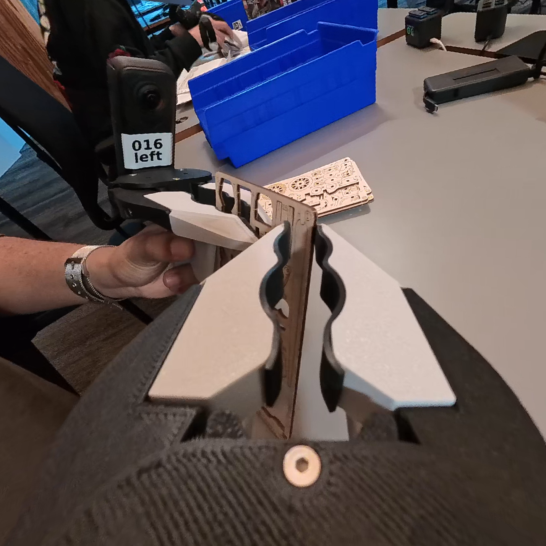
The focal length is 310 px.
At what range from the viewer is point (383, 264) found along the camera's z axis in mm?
281

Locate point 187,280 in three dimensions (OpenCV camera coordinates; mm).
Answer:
(-65, 5, 252)

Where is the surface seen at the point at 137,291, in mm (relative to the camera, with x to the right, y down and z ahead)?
(-122, 15, 298)

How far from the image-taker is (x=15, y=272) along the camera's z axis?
337mm

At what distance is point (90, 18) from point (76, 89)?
0.580 feet

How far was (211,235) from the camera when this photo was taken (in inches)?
7.18

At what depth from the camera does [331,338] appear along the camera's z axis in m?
0.08

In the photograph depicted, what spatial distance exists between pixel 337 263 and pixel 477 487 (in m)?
0.07

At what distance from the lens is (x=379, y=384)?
0.217ft

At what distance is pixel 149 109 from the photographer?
0.24 meters

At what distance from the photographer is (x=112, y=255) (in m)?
0.28

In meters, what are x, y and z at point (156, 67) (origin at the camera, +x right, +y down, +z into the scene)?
(-0.083, -0.149, 0.223)

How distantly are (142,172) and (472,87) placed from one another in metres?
0.45

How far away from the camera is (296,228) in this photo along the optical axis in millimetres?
148

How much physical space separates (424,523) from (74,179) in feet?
3.93

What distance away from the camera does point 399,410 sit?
62 mm

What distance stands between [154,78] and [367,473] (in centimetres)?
26.8
